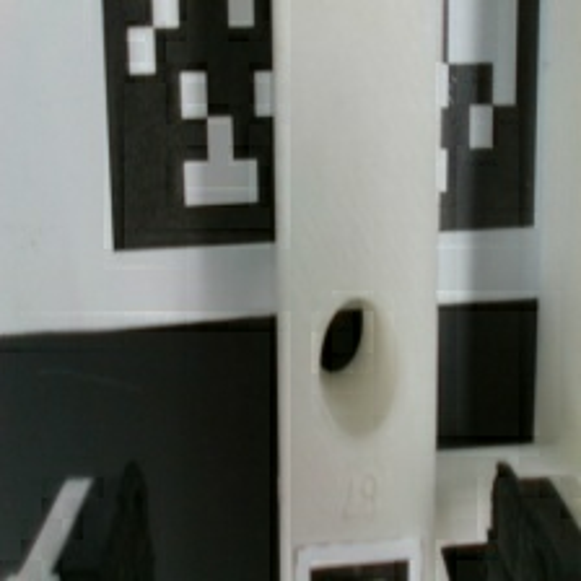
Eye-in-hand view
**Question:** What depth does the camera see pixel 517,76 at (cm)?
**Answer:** 10.7cm

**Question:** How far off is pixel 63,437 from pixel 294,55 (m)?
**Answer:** 0.083m

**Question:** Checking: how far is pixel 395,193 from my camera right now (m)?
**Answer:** 0.077m

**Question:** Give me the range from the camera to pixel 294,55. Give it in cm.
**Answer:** 7.5cm

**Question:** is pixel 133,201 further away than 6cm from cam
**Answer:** yes

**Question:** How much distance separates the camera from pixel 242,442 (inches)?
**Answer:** 4.4in

